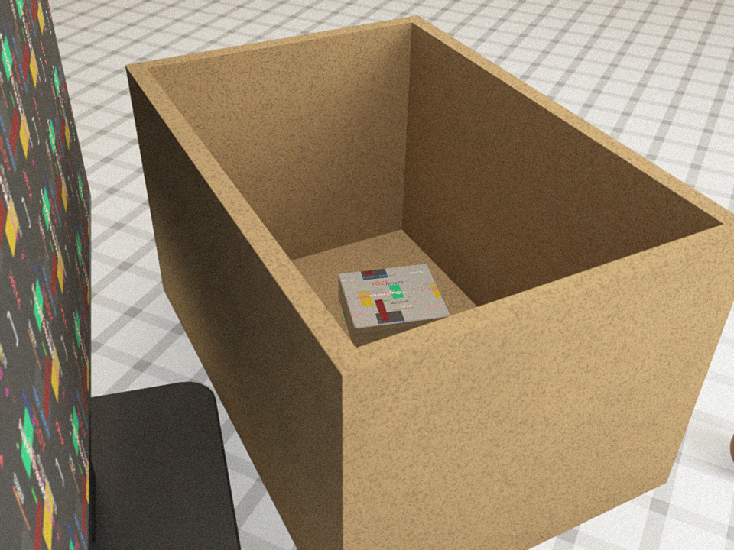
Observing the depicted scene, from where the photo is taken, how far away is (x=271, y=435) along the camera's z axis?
1.698 ft

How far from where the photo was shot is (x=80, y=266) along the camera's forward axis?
581 mm

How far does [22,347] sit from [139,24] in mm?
1070

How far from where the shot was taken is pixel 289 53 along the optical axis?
67.0cm

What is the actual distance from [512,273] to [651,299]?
23.3 centimetres

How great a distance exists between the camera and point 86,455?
1.567 feet

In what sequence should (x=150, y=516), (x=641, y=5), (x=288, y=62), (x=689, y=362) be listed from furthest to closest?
(x=641, y=5) > (x=288, y=62) > (x=150, y=516) > (x=689, y=362)

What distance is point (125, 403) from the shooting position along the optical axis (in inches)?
24.75

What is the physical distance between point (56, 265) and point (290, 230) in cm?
32.0

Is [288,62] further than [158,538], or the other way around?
[288,62]

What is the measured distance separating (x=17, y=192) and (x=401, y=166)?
458 mm

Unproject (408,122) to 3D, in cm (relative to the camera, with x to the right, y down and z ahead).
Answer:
(3.9, -14.3, 76.3)

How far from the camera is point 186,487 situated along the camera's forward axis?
0.57 metres

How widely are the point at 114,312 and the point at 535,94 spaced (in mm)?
410

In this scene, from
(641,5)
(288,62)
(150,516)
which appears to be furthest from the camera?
(641,5)

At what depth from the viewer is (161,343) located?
69.9 centimetres

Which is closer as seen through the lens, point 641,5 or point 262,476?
point 262,476

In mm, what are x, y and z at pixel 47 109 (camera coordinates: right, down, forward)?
(-208, -107, 529)

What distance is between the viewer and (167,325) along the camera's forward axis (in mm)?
719

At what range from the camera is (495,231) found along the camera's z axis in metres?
0.68

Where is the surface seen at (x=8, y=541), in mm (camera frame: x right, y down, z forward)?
(-121, 90, 276)

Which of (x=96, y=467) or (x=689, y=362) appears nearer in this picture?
(x=689, y=362)

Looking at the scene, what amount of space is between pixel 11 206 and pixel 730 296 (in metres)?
0.40
